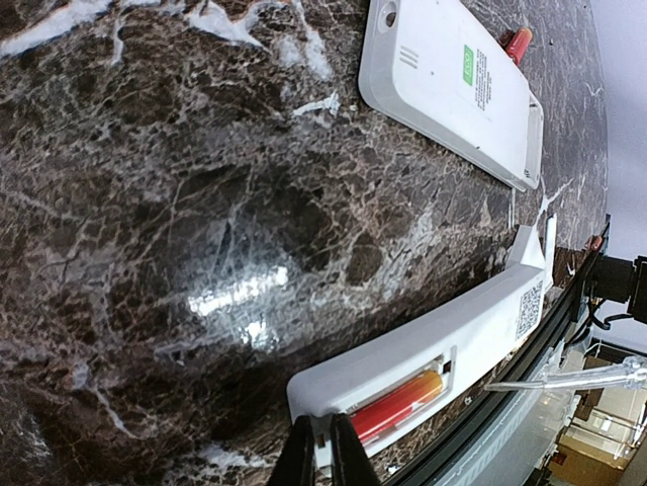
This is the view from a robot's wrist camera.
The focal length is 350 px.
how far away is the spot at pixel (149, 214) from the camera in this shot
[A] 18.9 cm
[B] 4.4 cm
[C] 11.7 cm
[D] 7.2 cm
D

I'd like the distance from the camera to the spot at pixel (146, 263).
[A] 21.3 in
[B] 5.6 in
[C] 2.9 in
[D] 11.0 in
C

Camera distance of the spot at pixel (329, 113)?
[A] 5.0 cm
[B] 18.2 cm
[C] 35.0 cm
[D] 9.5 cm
D

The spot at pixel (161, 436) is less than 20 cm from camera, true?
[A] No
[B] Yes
B

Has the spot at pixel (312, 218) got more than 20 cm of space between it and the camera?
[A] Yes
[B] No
B

